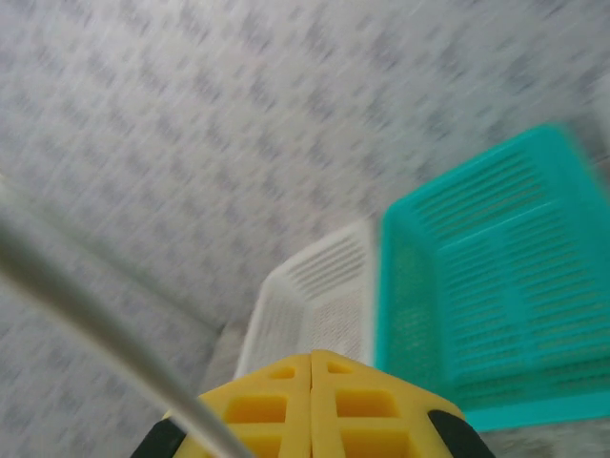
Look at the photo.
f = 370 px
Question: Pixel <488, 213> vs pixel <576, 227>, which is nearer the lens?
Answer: pixel <576, 227>

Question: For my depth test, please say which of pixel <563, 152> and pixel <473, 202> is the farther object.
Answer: pixel <473, 202>

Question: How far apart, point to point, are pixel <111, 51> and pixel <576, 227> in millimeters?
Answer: 687

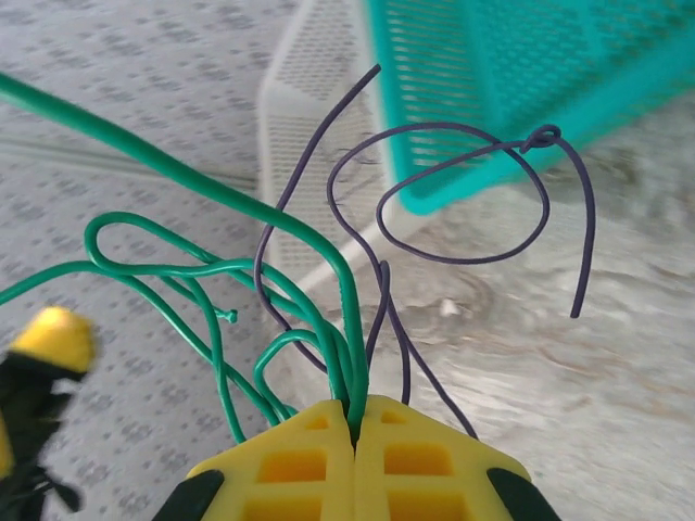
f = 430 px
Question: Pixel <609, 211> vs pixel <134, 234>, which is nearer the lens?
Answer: pixel <609, 211>

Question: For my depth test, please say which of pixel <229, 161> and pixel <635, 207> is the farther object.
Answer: pixel <229, 161>

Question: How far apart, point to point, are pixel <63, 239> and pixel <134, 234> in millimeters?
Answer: 121

